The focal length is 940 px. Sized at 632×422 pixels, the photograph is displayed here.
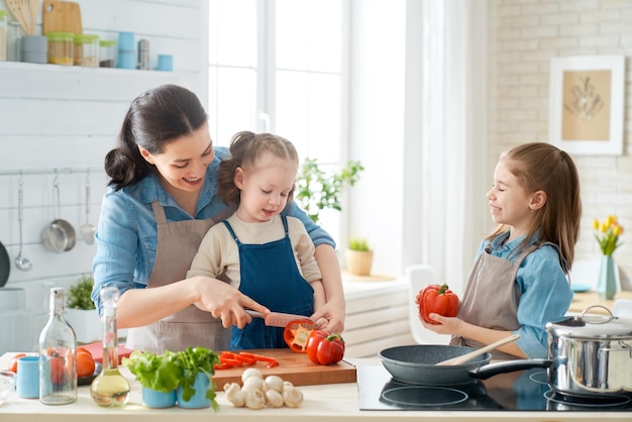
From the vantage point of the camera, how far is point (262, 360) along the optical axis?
2498 mm

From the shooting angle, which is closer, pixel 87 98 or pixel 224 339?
pixel 224 339

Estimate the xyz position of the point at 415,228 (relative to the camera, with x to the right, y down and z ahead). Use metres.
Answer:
(0.67, 0.12, 6.29)

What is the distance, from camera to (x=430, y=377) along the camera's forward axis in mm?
2295

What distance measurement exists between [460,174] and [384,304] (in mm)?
1102

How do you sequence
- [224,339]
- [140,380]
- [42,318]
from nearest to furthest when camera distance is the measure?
[140,380] → [224,339] → [42,318]

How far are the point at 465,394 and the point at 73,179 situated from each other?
2.66 meters

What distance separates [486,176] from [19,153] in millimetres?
3592

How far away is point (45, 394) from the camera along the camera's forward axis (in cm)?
219

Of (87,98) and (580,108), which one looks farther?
(580,108)

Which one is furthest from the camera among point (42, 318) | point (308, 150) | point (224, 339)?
point (308, 150)

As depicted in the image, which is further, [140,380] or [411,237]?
[411,237]

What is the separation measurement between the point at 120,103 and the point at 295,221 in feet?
6.15

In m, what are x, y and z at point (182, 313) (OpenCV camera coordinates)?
(-0.41, 0.31, 2.85)

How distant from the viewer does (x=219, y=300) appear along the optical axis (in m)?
2.45

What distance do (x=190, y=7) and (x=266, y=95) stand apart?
970mm

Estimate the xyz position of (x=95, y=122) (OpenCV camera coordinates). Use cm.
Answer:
(-105, -42, 446)

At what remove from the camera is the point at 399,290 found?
5906mm

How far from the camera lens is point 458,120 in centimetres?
629

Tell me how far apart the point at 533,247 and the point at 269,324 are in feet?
2.70

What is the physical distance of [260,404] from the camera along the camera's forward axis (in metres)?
2.16

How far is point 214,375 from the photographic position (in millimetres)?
2295

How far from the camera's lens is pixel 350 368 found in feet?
7.98
